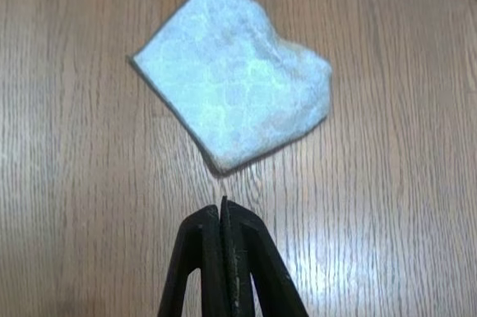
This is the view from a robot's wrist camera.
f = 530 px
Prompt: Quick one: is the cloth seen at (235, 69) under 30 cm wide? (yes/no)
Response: Yes.

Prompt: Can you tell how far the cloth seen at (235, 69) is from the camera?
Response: 63.6 cm.

